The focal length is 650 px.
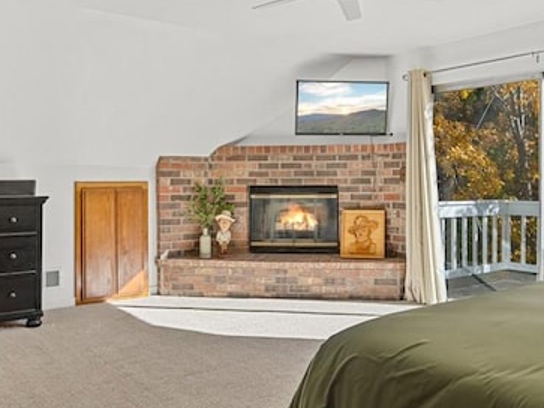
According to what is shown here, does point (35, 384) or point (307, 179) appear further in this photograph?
point (307, 179)

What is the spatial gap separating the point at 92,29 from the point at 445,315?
380cm

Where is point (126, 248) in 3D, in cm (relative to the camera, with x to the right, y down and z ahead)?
(-133, 40, 612)

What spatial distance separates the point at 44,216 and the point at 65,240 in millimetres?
282

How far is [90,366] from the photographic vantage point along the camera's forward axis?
3.97 meters

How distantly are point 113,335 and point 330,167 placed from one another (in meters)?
2.61

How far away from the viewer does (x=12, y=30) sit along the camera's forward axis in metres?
4.65

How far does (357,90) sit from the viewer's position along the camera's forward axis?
6.02 meters

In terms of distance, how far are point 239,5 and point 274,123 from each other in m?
2.06

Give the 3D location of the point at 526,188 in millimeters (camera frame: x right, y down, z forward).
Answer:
(2037, -125, 5083)

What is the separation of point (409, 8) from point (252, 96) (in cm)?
212

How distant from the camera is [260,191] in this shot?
21.1ft

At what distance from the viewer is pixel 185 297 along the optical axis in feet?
20.1

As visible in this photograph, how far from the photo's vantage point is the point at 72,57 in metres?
5.08

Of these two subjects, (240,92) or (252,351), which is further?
(240,92)

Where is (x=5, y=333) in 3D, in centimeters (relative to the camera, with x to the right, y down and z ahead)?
(-190, 92, 485)

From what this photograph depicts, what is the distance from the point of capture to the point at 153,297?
616cm

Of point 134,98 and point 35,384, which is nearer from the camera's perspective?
point 35,384

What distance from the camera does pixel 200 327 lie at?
492 cm

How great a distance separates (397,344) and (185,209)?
4748mm

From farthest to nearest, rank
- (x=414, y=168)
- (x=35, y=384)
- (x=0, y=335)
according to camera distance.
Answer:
(x=414, y=168) → (x=0, y=335) → (x=35, y=384)

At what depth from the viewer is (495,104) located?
208 inches

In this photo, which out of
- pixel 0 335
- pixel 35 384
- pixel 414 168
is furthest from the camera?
pixel 414 168
